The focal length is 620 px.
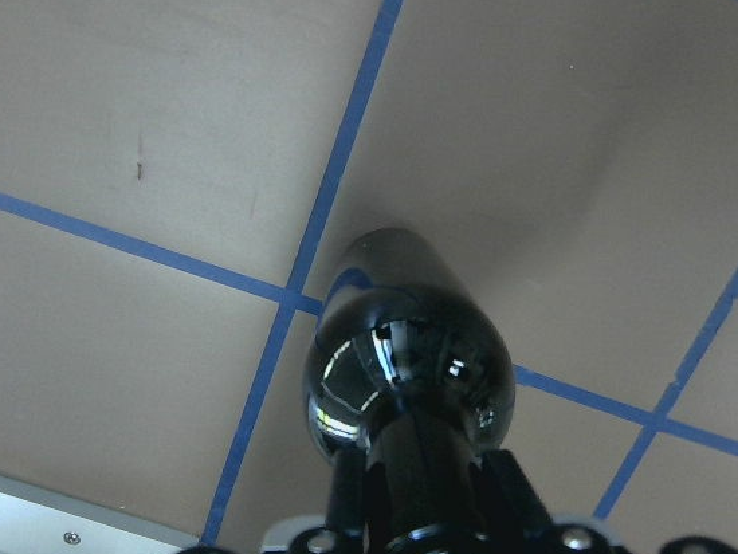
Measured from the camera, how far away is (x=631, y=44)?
12.42 inches

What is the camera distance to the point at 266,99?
333mm

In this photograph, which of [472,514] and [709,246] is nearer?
[472,514]

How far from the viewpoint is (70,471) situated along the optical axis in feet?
1.378

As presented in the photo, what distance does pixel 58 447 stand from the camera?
0.414 metres

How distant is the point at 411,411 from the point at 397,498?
0.041 m

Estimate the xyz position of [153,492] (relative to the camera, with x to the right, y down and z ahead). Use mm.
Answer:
(-145, 145, 423)

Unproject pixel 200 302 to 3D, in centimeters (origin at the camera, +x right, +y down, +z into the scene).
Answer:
(-10.1, 1.5, 37.5)

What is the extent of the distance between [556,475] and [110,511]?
300mm

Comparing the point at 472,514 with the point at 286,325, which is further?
the point at 286,325

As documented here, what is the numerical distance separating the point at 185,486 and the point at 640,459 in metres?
0.299

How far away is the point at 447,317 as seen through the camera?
19.6 centimetres

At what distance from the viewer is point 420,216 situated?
13.81 inches

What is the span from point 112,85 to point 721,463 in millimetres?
433

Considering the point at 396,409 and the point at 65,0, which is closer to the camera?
the point at 396,409

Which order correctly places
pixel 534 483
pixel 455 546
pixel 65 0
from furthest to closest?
pixel 534 483 → pixel 65 0 → pixel 455 546

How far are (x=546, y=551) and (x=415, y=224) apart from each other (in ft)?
0.833

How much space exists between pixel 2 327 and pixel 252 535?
0.212m

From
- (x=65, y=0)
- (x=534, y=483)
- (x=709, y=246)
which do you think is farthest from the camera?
(x=534, y=483)

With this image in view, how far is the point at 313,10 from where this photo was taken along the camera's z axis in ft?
1.039

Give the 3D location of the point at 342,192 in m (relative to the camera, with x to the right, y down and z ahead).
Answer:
(-0.015, -0.048, 0.348)

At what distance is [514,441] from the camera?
398mm

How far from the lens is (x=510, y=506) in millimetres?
129
